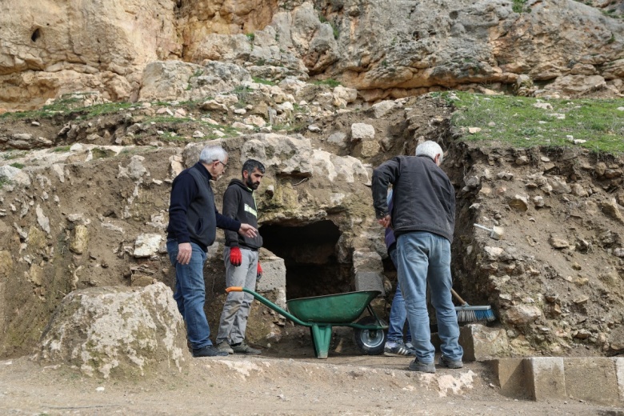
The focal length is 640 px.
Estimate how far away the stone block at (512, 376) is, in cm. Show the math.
Endpoints: (488, 366), (528, 366)
True size ~ 29.6 cm
Apparent size = 528 - 488 = 40 px
Distance from the camera = focal length * true size / apparent size = 640 * 29.6 / 40 = 473.6 cm
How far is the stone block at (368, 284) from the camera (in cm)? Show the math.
Endpoints: (354, 284), (383, 284)
True size ~ 31.1 cm
Apparent size = 383 - 354 = 29 px
Distance from the camera = focal length * true size / apparent size = 640 * 31.1 / 29 = 686.3 cm
